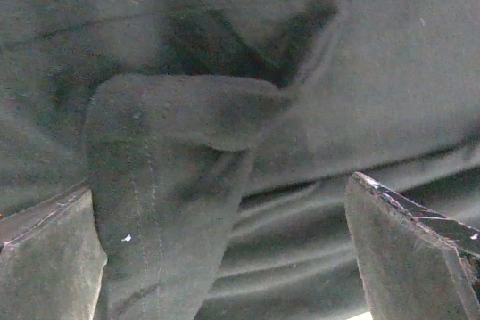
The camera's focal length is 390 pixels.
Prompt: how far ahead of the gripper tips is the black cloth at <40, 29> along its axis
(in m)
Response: 0.024 m

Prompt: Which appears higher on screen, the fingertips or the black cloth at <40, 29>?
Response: the black cloth at <40, 29>

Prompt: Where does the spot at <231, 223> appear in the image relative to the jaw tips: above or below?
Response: below

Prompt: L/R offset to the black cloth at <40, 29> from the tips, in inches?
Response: 2.4 in left

